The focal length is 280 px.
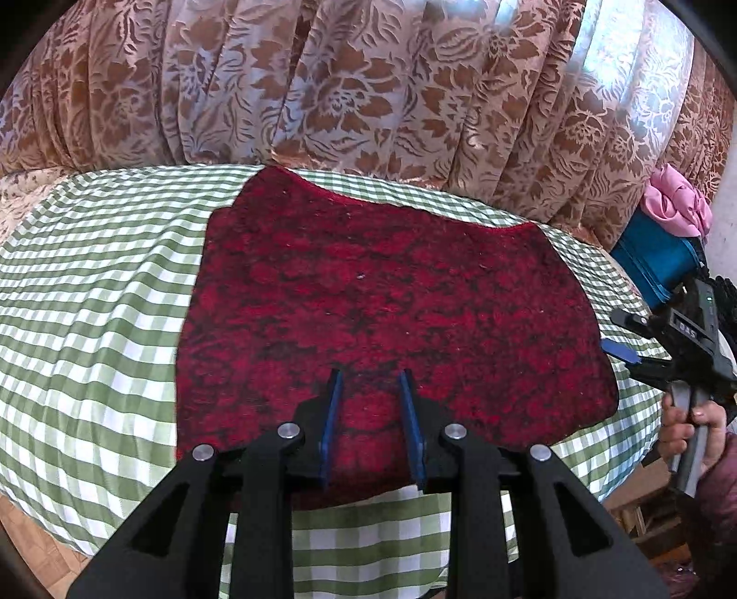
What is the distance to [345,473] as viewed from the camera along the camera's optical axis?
0.11 meters

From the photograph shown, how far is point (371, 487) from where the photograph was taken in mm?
117

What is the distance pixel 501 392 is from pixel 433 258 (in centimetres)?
10.7

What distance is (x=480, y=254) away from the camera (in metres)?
0.24

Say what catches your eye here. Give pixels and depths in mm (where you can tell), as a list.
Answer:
- red garment [392,314]: 163 mm
- checked cloth [92,286]

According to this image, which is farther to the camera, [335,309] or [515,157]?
[515,157]

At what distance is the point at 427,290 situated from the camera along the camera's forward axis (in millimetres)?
182

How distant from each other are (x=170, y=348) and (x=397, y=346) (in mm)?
162

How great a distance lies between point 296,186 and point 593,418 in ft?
1.18

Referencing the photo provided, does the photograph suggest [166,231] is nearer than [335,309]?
No

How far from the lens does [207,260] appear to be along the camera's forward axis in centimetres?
14.5

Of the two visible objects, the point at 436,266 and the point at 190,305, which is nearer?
the point at 190,305

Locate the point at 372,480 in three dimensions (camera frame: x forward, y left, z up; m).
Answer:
(0.115, -0.003, -0.080)

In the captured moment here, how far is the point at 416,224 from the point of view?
227 millimetres

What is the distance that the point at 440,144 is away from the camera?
48.0 centimetres

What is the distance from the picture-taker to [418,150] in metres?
0.51

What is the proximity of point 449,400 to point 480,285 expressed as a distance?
0.10 m

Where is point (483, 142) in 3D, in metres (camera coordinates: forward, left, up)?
(0.454, -0.229, 0.328)
